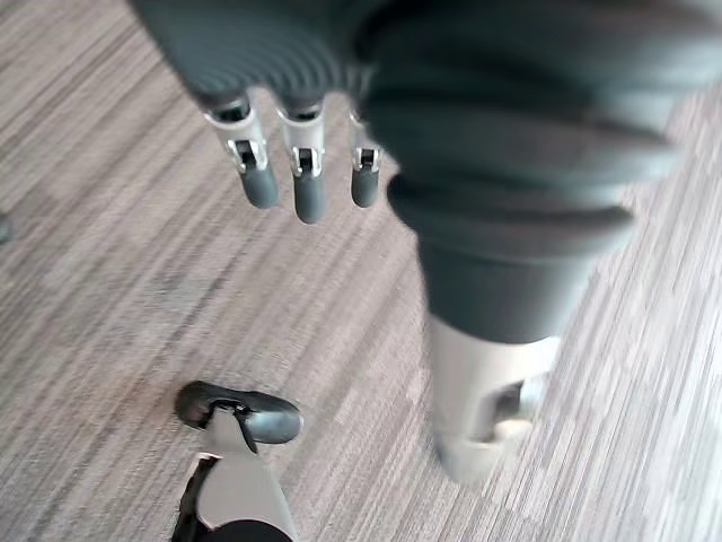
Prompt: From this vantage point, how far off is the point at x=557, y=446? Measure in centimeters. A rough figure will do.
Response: It's 81 centimeters away.

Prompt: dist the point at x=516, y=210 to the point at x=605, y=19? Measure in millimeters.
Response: Roughly 51 millimeters in a straight line.

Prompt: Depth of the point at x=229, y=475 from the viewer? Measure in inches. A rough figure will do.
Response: 14 inches, roughly.

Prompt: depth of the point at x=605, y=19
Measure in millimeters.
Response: The depth is 79 millimeters.

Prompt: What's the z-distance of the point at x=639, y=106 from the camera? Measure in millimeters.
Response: 97 millimeters from the camera.

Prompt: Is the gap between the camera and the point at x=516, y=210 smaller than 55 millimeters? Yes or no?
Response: no

